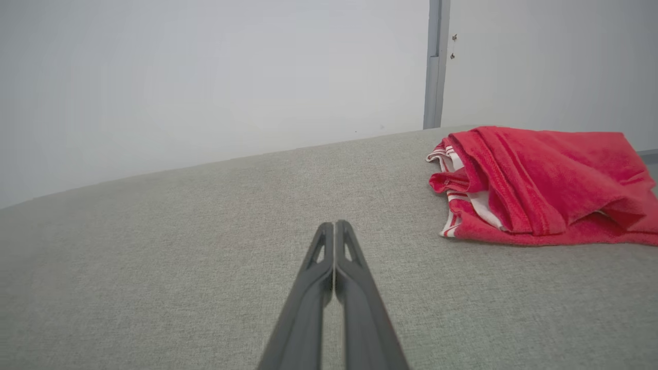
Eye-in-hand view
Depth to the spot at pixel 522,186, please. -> In this image, the depth of the spot at pixel 522,186 is roughly 21.3 cm.
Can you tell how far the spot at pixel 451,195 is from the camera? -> The camera is separated from the spot at pixel 451,195 by 25.6 cm.
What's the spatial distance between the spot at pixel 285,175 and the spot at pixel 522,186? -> In the real scene, the spot at pixel 285,175 and the spot at pixel 522,186 are separated by 26.7 cm, point to point.
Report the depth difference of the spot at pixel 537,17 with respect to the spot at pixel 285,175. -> Along the optical axis, the spot at pixel 537,17 is offset behind the spot at pixel 285,175 by 20.5 cm.
